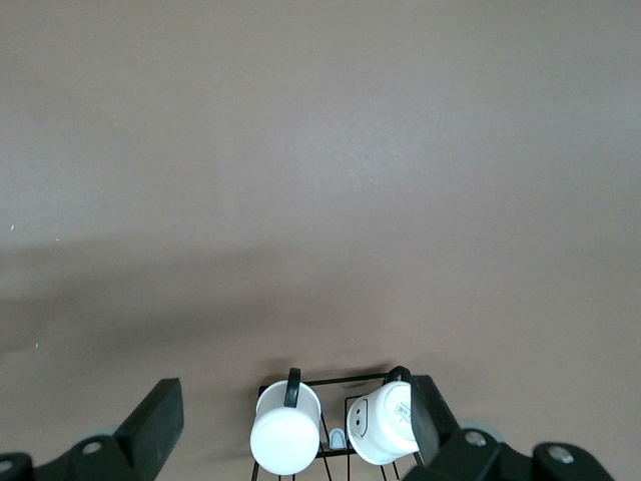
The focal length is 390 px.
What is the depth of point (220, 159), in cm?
57.9
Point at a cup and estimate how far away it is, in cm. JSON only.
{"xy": [285, 438], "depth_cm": 48.0}
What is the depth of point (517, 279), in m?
0.625
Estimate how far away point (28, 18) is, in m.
0.538
